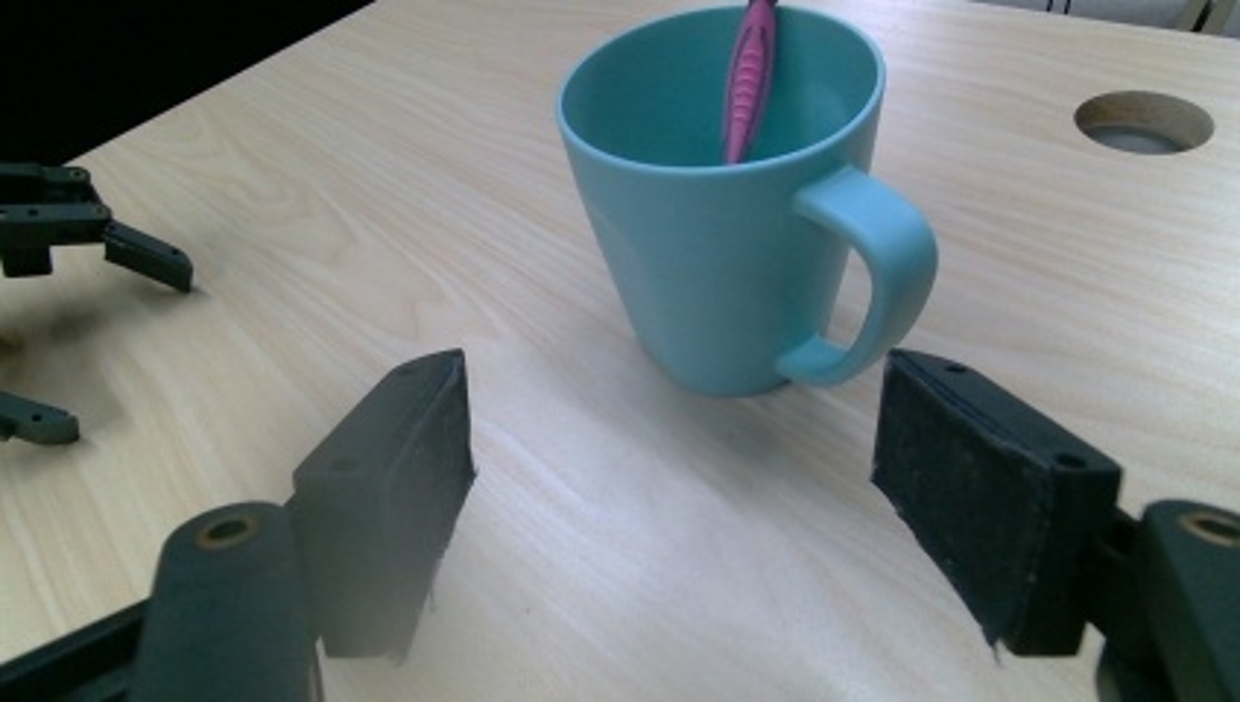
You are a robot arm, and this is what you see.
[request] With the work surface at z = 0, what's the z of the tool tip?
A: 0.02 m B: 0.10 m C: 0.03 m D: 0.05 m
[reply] B: 0.10 m
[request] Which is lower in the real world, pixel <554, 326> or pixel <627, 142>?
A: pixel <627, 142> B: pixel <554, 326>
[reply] B: pixel <554, 326>
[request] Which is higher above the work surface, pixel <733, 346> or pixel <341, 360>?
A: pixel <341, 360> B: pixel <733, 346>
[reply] B: pixel <733, 346>
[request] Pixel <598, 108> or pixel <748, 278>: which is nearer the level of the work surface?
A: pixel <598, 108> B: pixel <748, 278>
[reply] B: pixel <748, 278>
